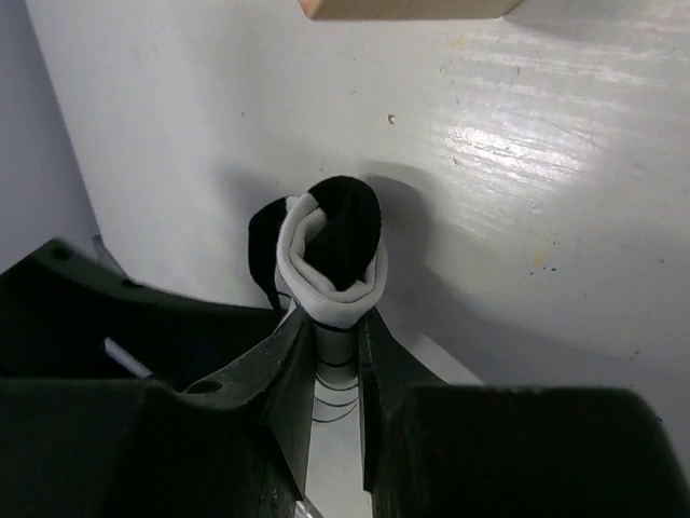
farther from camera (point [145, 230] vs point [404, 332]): point [145, 230]
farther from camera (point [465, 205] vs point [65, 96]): point [65, 96]
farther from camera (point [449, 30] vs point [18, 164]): point [18, 164]
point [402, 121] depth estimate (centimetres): 12.2
